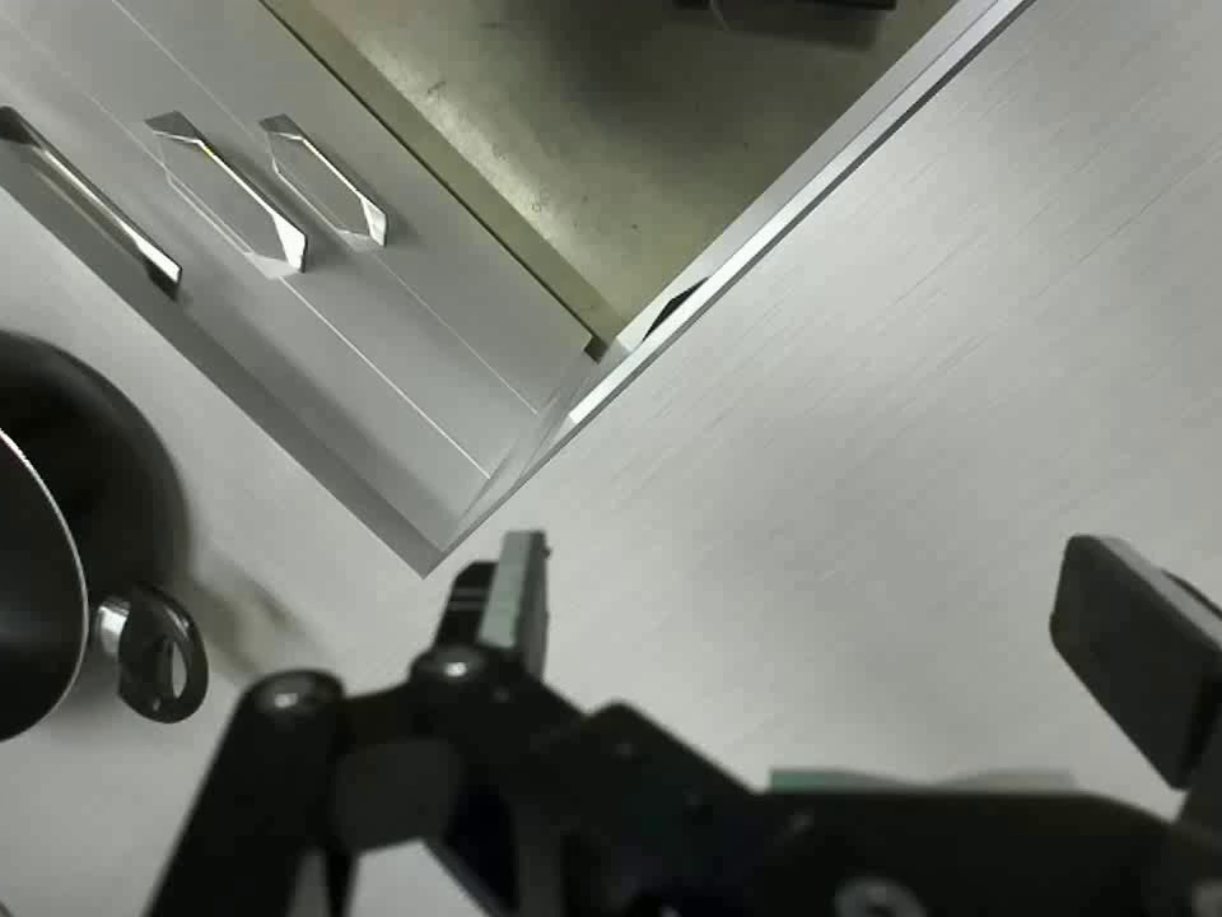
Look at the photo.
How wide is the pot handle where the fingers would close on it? About 5.1 centimeters
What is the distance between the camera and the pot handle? About 52.8 centimeters
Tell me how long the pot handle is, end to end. About 7.6 centimeters
